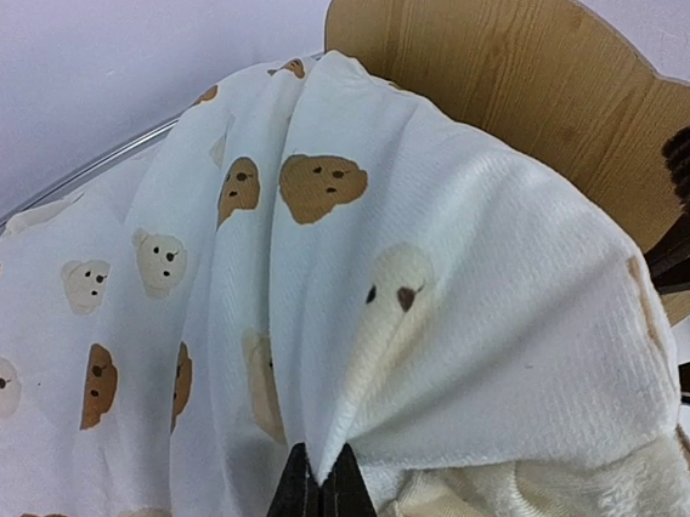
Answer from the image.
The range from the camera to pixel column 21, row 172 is 15.8 inches.
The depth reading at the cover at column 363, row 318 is 3.8 inches.
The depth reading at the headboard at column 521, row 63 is 8.4 inches.
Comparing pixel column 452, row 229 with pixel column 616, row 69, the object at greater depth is pixel column 616, row 69.
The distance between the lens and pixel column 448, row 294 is 3.9 inches.
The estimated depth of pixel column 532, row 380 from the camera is 3.4 inches.
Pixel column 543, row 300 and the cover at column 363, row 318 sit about 1.7 inches from each other.
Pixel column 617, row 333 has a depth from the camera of 3.3 inches.
